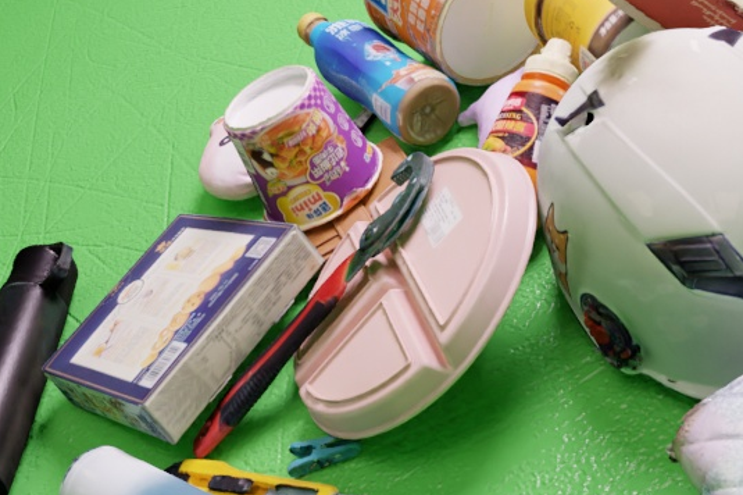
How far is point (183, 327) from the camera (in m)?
0.97
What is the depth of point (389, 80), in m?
1.10
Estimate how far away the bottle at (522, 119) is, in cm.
94.7
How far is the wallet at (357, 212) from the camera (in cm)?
103.9
